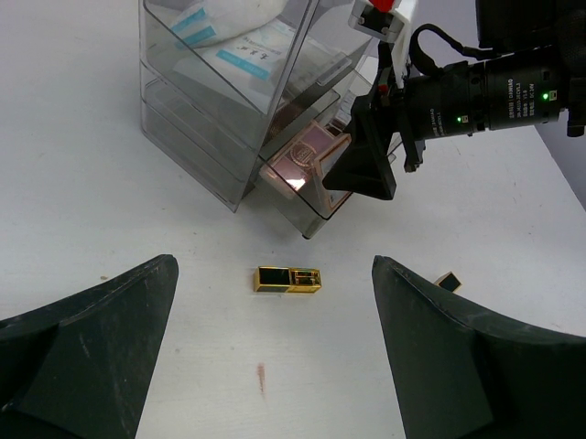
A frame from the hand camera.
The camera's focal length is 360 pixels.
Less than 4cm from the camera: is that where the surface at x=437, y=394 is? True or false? false
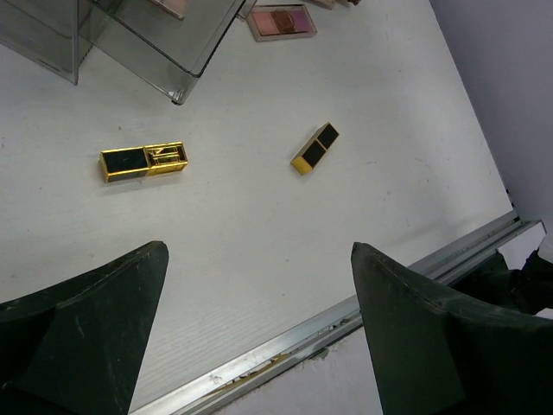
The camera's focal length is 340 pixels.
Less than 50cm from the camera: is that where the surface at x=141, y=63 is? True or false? true
